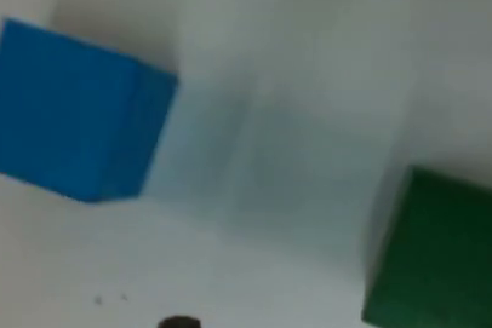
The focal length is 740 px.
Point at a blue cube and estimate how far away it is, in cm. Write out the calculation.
Location: (69, 114)
Endpoints: (45, 187), (92, 45)
Span in the image = sqrt((92 - 45)**2 + (187 - 45)**2) = 150 px
Actual span ~ 4.7 cm
Depth = focal length * actual span / span in the image = 740 * 4.7 / 150 = 23.2 cm
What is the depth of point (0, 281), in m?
0.29
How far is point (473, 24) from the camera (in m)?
0.25
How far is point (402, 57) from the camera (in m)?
0.26
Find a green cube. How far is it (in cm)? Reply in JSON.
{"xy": [479, 265], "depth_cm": 20.5}
